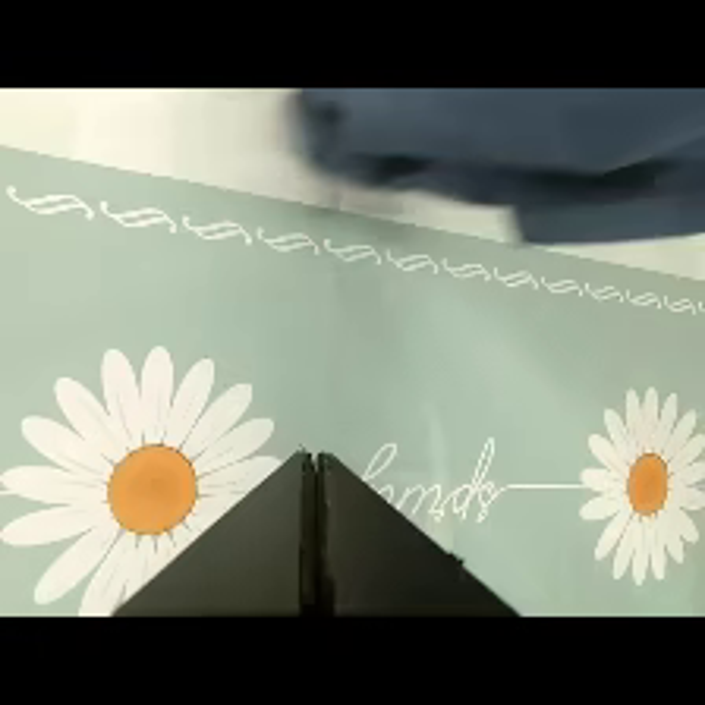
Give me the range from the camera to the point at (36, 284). 296 millimetres.
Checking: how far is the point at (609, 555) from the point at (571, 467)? 64 millimetres.
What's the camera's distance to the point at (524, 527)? 422 millimetres.
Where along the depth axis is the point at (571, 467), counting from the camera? 439 millimetres.
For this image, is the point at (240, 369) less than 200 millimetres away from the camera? No.
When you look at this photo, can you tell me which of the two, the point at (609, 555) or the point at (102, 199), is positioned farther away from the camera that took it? The point at (609, 555).
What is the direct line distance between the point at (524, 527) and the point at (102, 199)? 280 millimetres.
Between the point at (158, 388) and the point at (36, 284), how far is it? 64 millimetres.
